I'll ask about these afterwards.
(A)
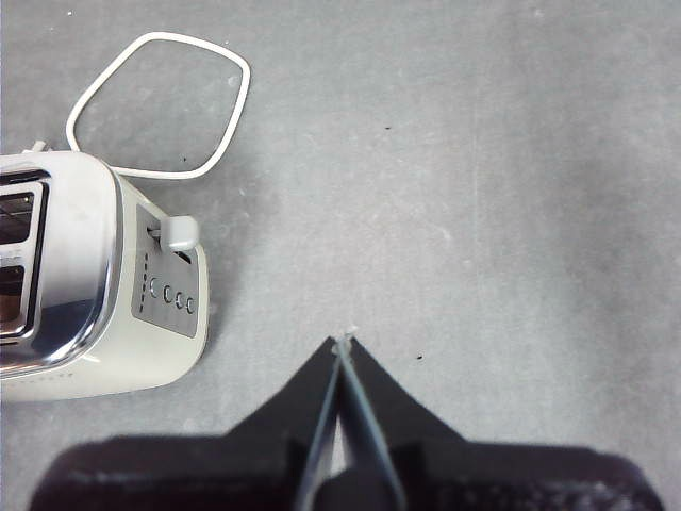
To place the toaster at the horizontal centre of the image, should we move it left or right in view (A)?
Right.
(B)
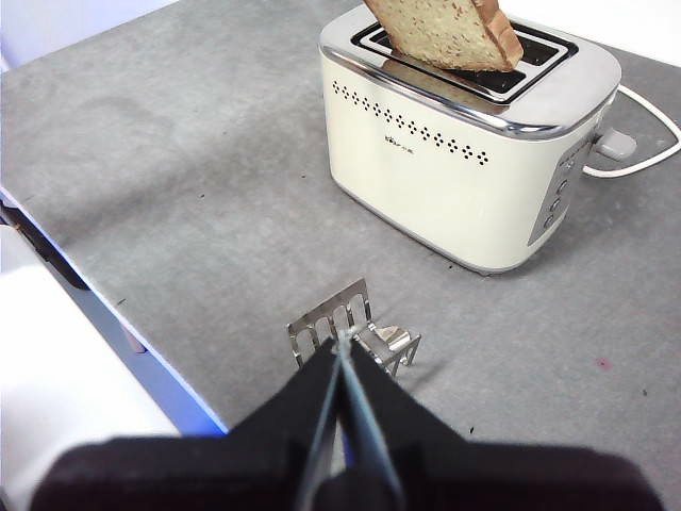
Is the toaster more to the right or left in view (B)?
Right.
